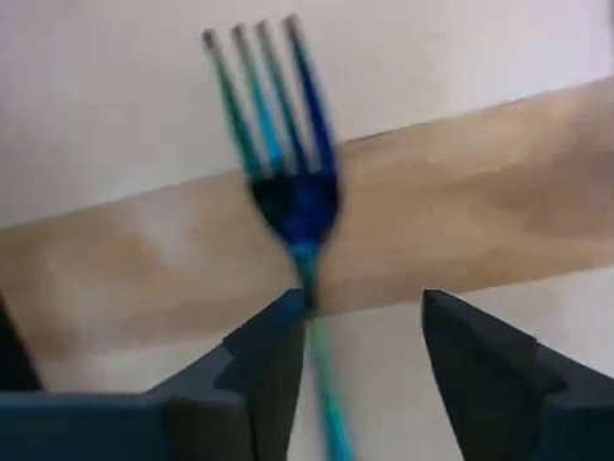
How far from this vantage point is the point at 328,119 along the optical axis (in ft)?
0.350

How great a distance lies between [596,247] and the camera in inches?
4.07

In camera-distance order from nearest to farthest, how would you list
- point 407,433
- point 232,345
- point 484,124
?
point 232,345 → point 484,124 → point 407,433

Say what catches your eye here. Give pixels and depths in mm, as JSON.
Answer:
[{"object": "blue fork", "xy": [279, 153], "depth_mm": 111}]

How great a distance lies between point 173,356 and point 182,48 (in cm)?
9.5

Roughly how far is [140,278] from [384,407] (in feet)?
0.287

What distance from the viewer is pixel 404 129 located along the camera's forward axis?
0.103m

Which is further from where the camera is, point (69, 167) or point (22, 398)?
point (69, 167)

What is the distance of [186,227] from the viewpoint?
123 mm

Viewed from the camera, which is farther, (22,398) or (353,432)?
(353,432)

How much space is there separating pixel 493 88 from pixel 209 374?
3.48 inches

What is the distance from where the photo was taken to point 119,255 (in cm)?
13.0

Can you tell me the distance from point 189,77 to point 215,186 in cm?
2.9

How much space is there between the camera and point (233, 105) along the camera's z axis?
11.0 centimetres

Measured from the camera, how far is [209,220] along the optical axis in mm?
121

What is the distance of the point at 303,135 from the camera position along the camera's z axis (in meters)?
0.109

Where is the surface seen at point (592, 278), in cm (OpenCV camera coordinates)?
(7.6, 1.3, 10.6)

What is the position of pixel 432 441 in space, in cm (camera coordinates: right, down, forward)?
(4.1, 6.8, 13.1)
